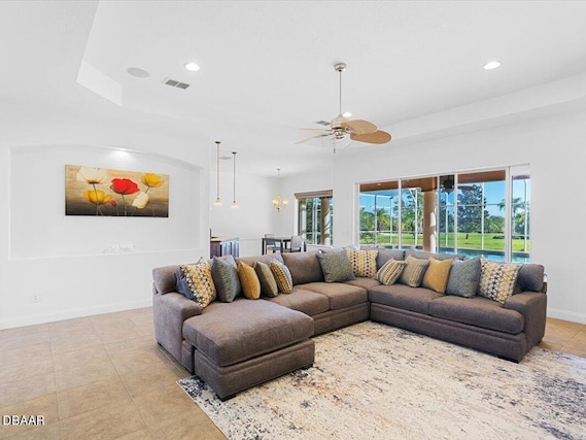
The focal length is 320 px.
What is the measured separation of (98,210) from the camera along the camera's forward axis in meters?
4.85

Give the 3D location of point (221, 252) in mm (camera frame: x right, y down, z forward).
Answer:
(-1672, 777, 7601)

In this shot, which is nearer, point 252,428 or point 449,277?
point 252,428

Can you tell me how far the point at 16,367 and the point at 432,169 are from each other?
248 inches

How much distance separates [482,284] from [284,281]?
90.8 inches

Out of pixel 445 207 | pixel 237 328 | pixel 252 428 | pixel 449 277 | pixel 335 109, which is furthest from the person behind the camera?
pixel 445 207

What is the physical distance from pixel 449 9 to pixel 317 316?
10.6ft

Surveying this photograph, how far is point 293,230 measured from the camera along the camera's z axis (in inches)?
442

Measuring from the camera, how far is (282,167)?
30.9 ft

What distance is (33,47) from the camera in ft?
9.13

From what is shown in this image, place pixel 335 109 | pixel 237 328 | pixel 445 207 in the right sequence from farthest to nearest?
pixel 445 207, pixel 335 109, pixel 237 328

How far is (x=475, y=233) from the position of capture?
5.49 m

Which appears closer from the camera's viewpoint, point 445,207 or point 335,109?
point 335,109

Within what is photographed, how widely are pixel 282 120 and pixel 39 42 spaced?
338 cm

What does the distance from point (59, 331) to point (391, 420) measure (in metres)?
3.93

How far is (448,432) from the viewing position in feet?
6.91

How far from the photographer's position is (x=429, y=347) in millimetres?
3490

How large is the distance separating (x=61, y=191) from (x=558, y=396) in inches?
236

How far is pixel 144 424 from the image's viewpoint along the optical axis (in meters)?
2.18

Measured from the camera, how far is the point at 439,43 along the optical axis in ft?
10.3

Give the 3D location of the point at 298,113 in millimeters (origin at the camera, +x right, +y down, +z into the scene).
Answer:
(84, -1695, 5165)

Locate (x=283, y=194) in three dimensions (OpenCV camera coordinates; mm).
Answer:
(-330, -924, 11607)
